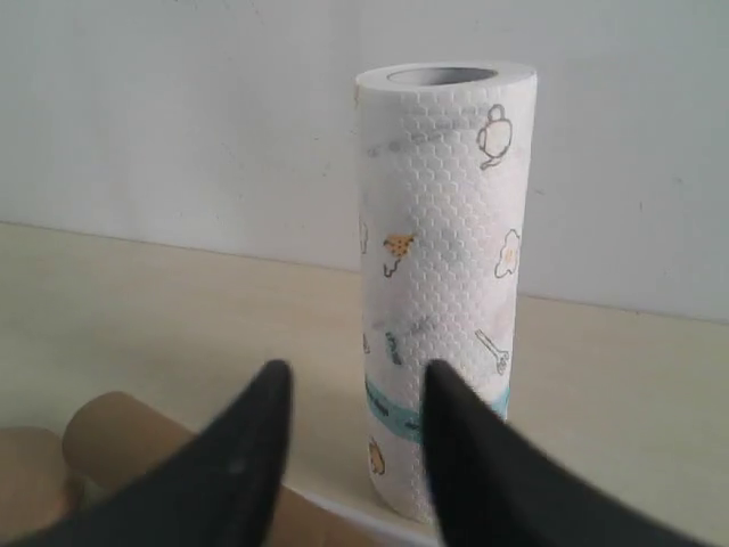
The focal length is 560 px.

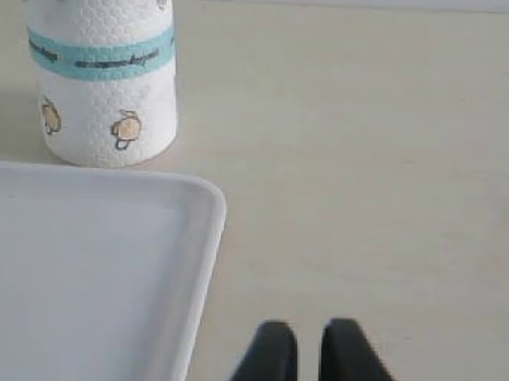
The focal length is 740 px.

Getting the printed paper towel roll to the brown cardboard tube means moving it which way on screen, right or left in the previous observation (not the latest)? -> left
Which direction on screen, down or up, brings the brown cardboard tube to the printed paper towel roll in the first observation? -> up
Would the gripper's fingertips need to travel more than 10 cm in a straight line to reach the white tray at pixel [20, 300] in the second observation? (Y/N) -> Y.
